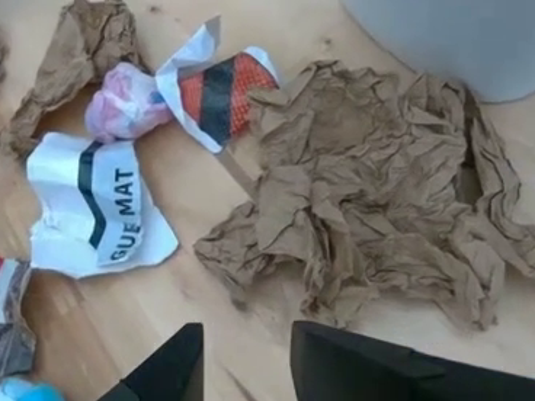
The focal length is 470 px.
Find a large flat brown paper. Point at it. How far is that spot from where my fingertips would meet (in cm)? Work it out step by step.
Where the fingertips would meet: pixel (247, 340), depth ≈ 10.9 cm
Large flat brown paper: pixel (375, 199), depth ≈ 25.1 cm
Ahead = object depth − fingertip depth = 25.1 − 10.9 = 14.2 cm
Right of the fingertips ≈ 8.2 cm
Down from the fingertips ≈ -5.1 cm
Straight-line distance = √(ahead² + right² + down²) = √(14.2² + 8.2² + (-5.1)²) = 17.2 cm
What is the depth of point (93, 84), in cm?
33.4
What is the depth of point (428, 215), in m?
0.22
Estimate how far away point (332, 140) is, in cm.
27.0
